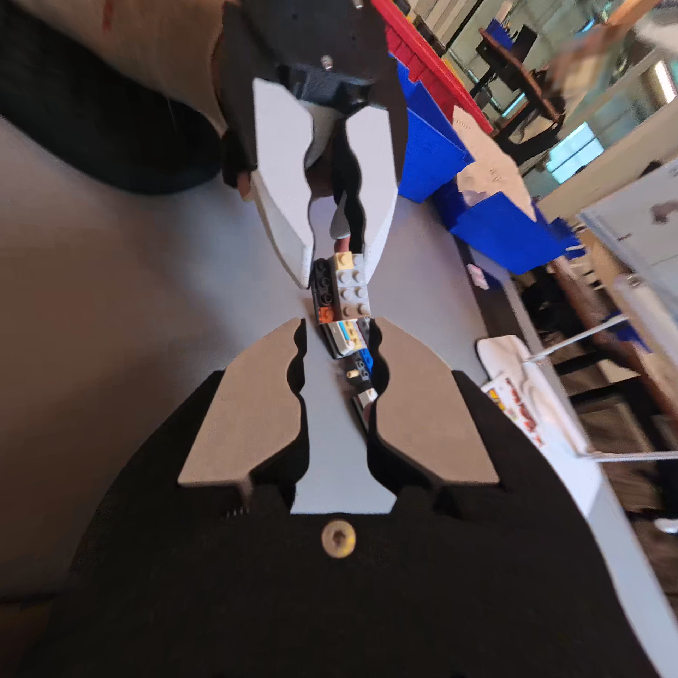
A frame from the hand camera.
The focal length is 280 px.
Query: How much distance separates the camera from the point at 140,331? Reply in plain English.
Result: The point at 140,331 is at a depth of 156 mm.
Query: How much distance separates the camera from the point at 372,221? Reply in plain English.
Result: The point at 372,221 is at a depth of 145 mm.
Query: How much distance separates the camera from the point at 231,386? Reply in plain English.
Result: The point at 231,386 is at a depth of 87 mm.
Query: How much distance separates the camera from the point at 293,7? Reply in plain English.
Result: The point at 293,7 is at a depth of 130 mm.
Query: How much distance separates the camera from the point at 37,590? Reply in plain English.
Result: The point at 37,590 is at a depth of 99 mm.
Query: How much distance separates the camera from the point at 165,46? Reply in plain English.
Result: The point at 165,46 is at a depth of 176 mm.
